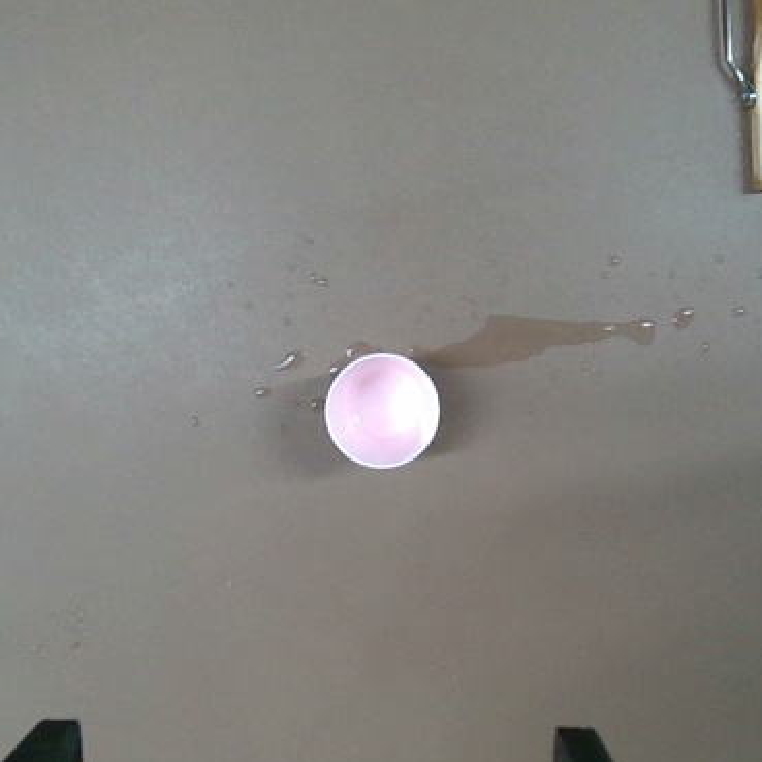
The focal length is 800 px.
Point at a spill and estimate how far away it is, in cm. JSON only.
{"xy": [509, 337], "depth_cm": 60.9}
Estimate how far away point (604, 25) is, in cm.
56.9
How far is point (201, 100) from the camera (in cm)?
58.3
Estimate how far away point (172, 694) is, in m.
0.665
